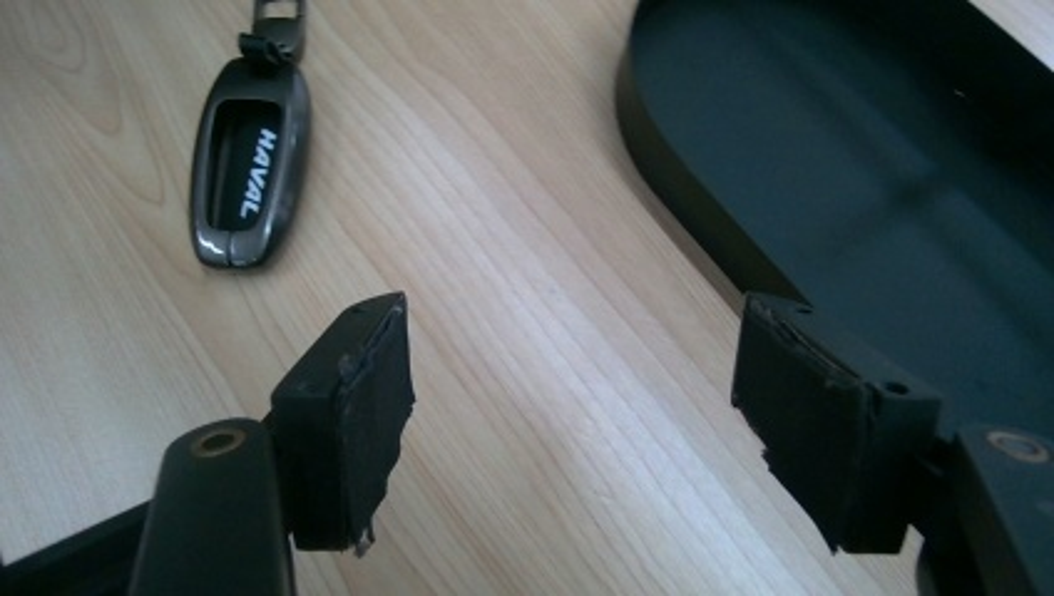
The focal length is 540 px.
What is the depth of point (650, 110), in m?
0.203
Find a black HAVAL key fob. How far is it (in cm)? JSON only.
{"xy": [254, 130], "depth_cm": 20.9}
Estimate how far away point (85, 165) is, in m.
0.214
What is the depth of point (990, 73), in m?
0.231
